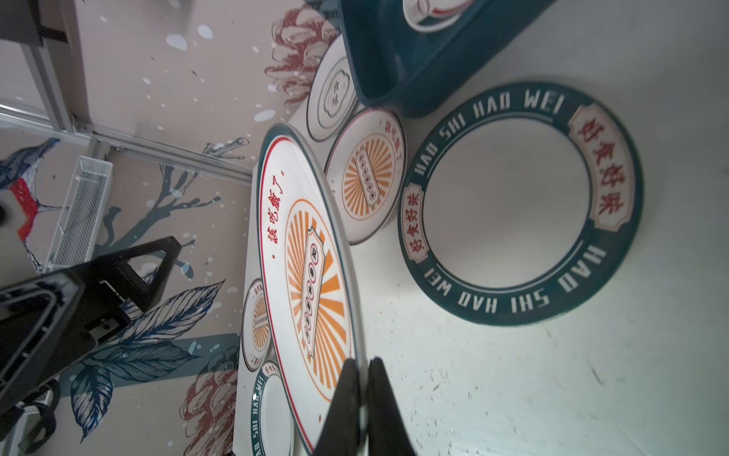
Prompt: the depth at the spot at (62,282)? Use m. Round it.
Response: 0.15

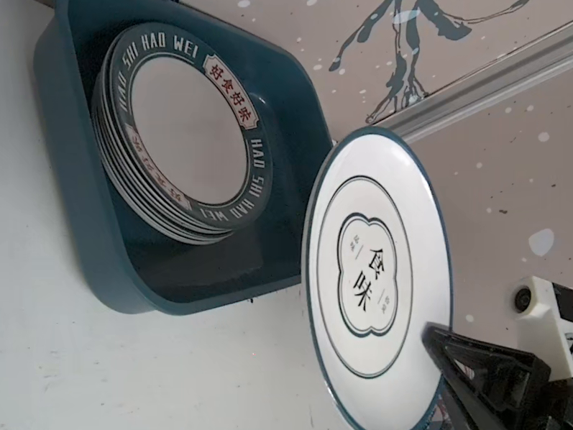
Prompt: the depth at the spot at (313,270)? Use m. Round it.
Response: 0.26

